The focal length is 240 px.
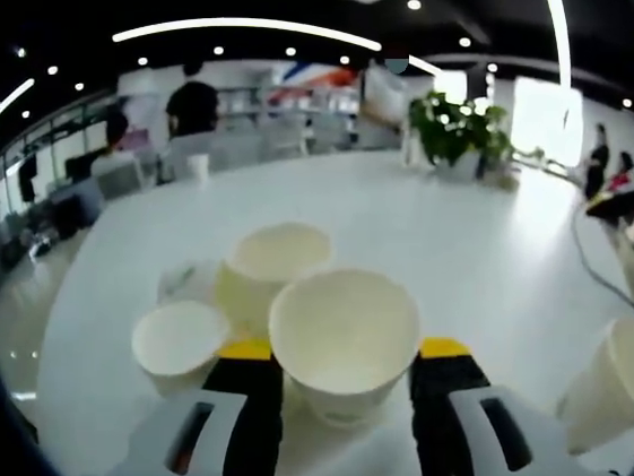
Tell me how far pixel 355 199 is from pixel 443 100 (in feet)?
1.551

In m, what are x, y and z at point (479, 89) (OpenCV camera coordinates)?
(1.372, -1.290, 1.429)

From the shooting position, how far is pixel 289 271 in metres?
0.143

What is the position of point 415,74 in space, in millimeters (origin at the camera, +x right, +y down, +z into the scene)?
(2412, -4203, 4730)

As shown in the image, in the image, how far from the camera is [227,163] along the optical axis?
0.882 m

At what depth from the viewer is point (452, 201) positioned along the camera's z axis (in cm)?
49.1

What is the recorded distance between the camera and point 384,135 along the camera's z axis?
1403 mm

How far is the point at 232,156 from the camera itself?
0.889m

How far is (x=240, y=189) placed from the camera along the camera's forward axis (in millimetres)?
616

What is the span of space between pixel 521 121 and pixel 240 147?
17.560 ft

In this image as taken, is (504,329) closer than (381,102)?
Yes

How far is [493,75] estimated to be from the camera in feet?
10.623

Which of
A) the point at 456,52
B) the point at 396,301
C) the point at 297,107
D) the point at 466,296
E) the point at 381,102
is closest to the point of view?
the point at 396,301

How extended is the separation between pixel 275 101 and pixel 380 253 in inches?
205.45

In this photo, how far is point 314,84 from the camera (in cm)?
477.0

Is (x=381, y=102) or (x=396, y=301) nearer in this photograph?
(x=396, y=301)

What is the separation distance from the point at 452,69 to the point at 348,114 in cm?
291.7

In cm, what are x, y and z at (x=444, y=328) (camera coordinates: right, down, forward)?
(11.4, 8.3, 18.5)

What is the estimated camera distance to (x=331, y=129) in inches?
105.35

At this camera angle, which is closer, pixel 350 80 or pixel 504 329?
pixel 504 329

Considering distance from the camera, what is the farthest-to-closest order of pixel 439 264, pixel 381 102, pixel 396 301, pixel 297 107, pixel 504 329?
pixel 297 107 → pixel 381 102 → pixel 439 264 → pixel 504 329 → pixel 396 301

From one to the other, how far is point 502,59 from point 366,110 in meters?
4.135

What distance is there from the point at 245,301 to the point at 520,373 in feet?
0.719
